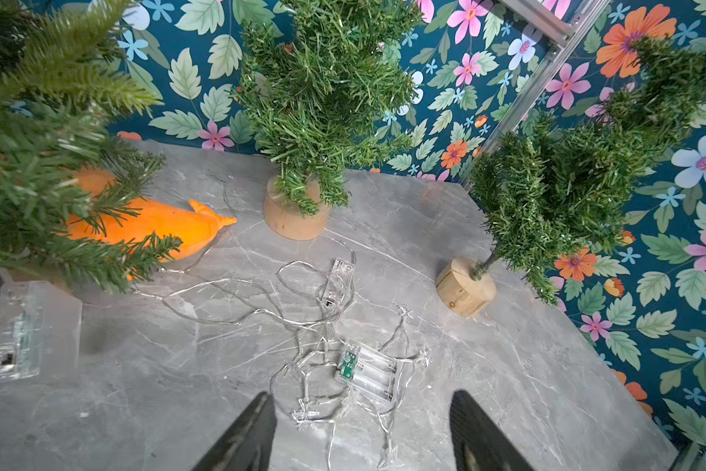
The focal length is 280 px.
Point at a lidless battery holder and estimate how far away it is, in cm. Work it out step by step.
Pixel: (366, 368)
Endpoints: (340, 358), (395, 384)
Size in the image = √((395 - 340)² + (384 - 358)²) = 61 px
True size ≈ 7.9 cm
Distance = focal length · true size / size in the image = 280 · 7.9 / 61 = 36.3 cm
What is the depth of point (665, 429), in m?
0.559
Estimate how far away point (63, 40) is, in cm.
15.9
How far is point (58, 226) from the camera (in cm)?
17.4
